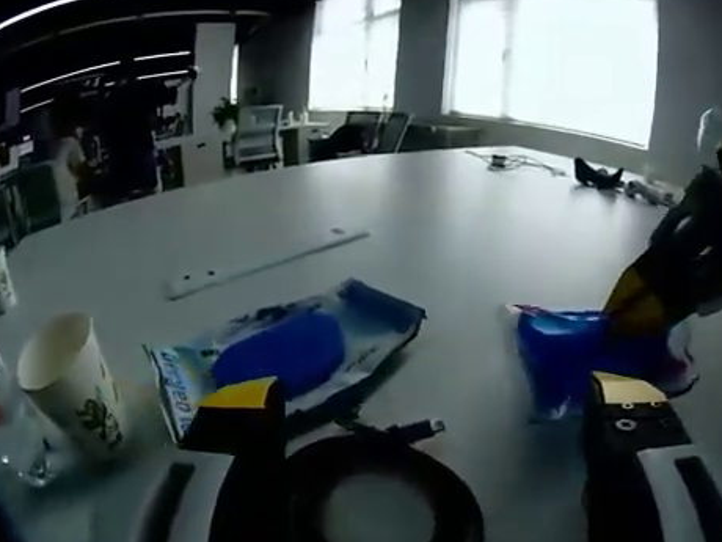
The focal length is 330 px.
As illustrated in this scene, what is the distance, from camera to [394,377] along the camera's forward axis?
0.237m

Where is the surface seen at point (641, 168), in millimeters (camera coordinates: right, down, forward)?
(1670, -595, 1401)

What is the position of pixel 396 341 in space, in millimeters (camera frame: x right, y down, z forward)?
(26, 54, 249)

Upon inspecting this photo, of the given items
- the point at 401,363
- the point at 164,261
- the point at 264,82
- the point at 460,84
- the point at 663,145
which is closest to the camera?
the point at 401,363

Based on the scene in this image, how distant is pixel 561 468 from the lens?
0.148 meters

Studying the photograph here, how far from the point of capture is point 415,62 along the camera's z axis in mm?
2590

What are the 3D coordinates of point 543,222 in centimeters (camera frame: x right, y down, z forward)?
(32.9, -8.5, 53.0)

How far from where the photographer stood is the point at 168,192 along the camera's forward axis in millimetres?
764

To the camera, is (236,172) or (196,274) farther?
(236,172)

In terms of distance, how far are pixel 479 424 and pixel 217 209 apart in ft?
1.964

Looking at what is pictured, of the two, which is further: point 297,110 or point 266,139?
point 297,110

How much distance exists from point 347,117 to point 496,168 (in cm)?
214.3

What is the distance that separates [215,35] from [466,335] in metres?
5.936

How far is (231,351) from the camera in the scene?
0.246m

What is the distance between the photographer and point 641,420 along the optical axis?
0.200 ft

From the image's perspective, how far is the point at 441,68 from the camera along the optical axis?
93.72 inches

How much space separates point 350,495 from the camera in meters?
0.153

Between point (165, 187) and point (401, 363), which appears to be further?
point (165, 187)

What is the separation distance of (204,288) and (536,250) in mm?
437

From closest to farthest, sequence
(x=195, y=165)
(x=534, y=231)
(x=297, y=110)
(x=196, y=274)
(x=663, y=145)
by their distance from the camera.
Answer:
(x=196, y=274) → (x=534, y=231) → (x=663, y=145) → (x=195, y=165) → (x=297, y=110)

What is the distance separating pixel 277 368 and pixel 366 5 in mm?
4010

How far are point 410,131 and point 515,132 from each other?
829 millimetres

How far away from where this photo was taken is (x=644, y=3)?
94.4 centimetres
